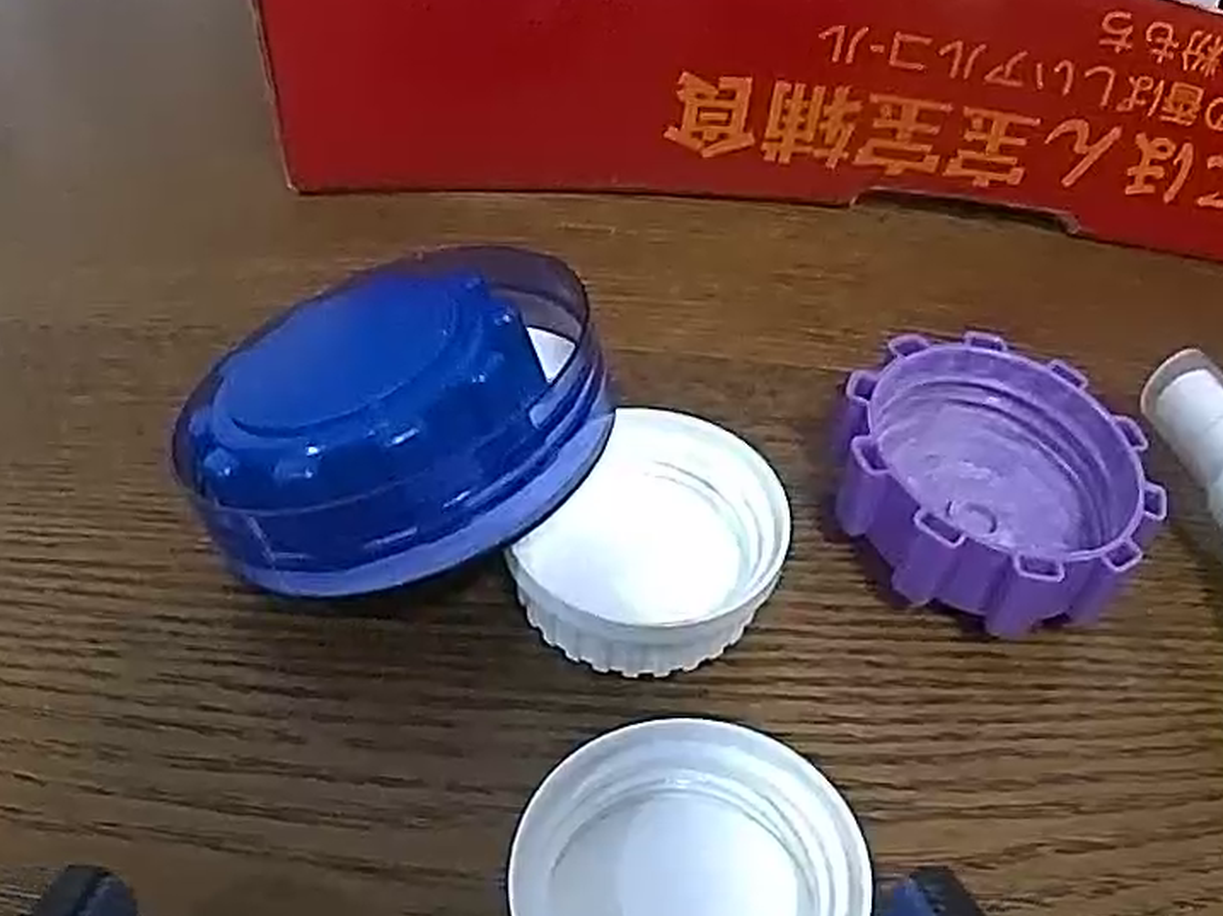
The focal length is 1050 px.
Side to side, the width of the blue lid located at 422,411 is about 2.4 in.
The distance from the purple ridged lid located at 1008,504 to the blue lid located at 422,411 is 3.7 in.
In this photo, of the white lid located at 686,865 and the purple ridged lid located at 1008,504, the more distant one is the purple ridged lid.
